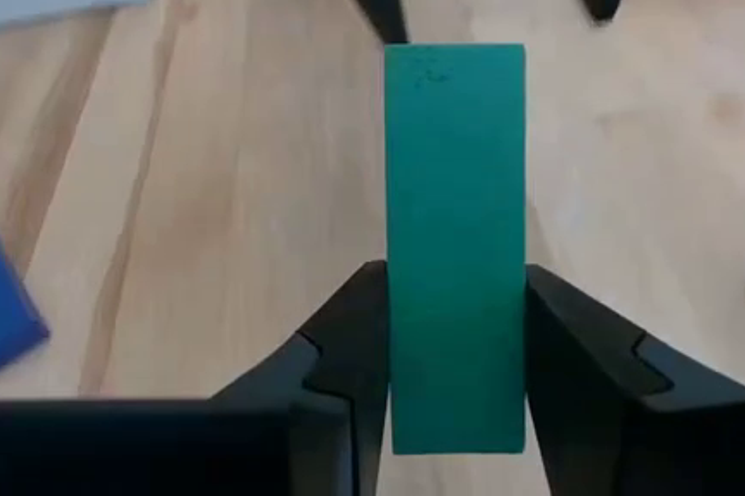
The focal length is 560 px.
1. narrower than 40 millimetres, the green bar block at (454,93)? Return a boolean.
true
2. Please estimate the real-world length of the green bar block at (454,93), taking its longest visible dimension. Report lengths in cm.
It's about 7.1 centimetres long.
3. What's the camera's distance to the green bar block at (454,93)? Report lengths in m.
About 0.095 metres.
